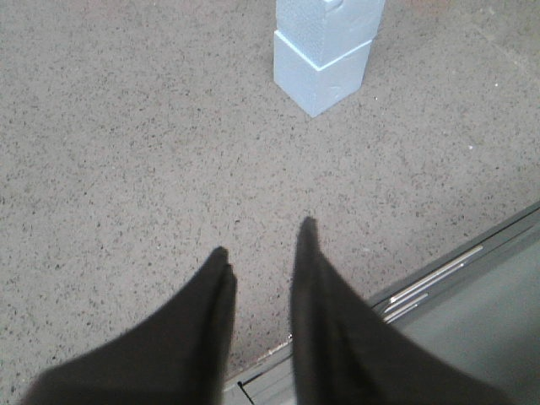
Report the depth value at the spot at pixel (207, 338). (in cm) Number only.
7.9
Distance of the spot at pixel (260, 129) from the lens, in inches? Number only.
14.8
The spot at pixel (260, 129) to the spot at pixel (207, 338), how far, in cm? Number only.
30.7
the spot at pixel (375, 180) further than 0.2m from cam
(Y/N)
Y.
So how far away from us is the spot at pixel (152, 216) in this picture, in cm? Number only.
33.3
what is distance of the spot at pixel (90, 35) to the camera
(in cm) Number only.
44.0
